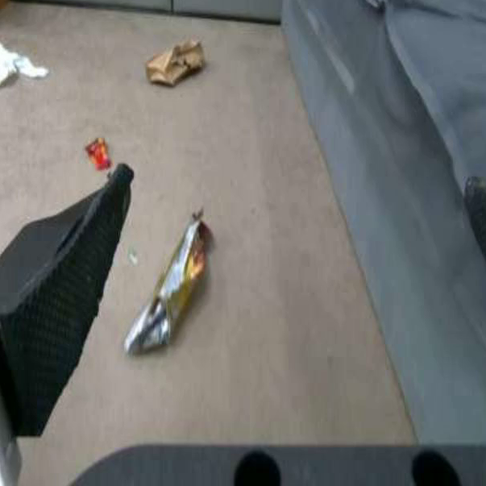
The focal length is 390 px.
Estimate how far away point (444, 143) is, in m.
0.329
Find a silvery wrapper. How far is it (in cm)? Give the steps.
Pixel: (173, 288)
Edges: (140, 353), (208, 228)
Apparent span = √((208 − 140)² + (353 − 228)²) = 142 px
True span ≈ 19.3 cm
Distance from the camera = focal length × true span ÷ apparent span = 390 × 19.3 ÷ 142 = 53.0 cm
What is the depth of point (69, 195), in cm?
67.8
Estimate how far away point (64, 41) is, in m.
1.153
